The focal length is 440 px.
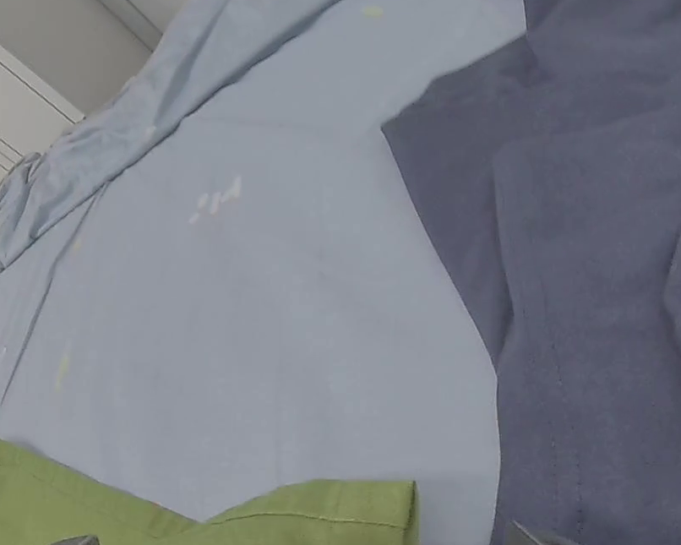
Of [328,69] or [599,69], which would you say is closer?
[599,69]

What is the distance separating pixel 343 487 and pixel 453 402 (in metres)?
0.046

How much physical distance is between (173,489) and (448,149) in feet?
0.678

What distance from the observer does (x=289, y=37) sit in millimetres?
461

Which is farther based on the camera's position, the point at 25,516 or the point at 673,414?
the point at 25,516

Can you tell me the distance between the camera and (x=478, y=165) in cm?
18.5

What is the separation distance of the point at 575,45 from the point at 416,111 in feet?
0.286

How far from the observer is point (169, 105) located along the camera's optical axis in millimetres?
517

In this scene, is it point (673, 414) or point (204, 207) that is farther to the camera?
point (204, 207)

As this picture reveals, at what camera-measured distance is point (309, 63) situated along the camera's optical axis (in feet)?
1.263

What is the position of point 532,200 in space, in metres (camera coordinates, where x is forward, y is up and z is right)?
(0.150, 0.026, 0.068)

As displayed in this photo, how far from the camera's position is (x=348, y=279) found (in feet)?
0.660

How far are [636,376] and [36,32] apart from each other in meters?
1.532

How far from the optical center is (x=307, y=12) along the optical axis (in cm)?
44.7

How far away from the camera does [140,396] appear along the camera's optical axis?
9.39 inches

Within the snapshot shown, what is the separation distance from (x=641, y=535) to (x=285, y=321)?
164 mm

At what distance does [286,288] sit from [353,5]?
0.345 m

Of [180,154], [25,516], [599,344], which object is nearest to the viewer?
[599,344]

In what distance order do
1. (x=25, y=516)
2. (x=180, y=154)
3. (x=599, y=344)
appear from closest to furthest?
(x=599, y=344) < (x=25, y=516) < (x=180, y=154)

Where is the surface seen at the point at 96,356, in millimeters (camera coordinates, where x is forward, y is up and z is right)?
(301, -62, -187)

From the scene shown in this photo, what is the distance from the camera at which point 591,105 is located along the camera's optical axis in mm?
160

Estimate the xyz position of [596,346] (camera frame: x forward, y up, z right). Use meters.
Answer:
(0.113, -0.019, 0.072)

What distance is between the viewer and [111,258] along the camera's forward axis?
393mm
